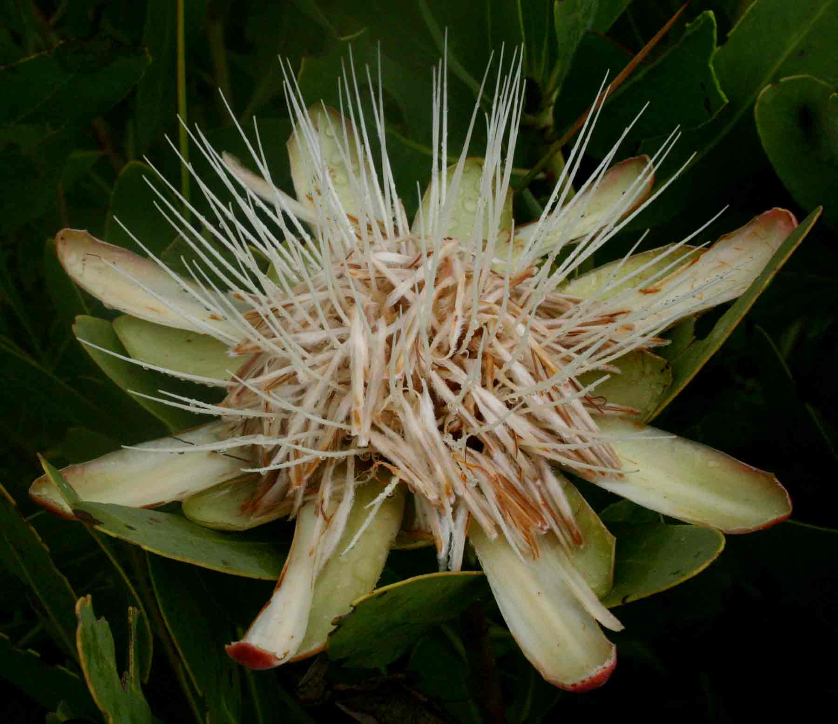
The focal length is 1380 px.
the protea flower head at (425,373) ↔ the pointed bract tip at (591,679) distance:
0.046 meters.
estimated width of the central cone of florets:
0.053 meters.
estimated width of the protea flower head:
0.102 meters.
